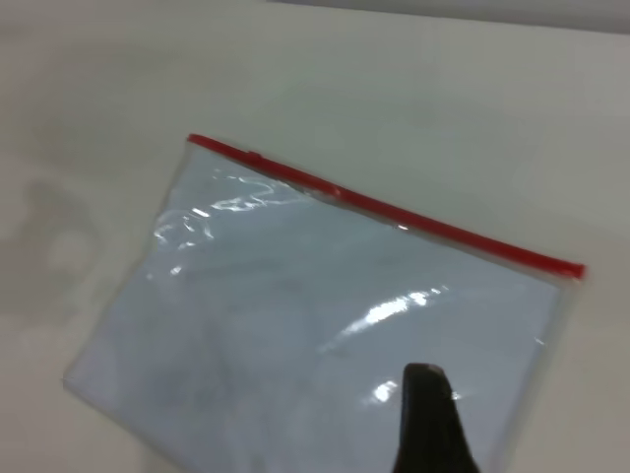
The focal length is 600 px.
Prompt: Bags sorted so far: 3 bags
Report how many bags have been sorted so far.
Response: 3 bags have been sorted so far.

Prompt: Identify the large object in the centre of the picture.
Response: It is a clear plastic zip bag.

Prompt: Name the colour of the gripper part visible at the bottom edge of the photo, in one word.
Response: Black

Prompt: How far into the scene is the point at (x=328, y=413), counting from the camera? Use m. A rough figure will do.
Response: 0.36 m

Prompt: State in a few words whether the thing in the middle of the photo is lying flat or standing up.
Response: Lying flat

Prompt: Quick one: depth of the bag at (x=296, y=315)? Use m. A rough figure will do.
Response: 0.39 m

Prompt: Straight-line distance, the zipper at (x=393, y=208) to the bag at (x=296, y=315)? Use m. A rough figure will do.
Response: 0.10 m

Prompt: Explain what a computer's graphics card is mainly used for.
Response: A graphics card mainly renders images and video for display on a screen.

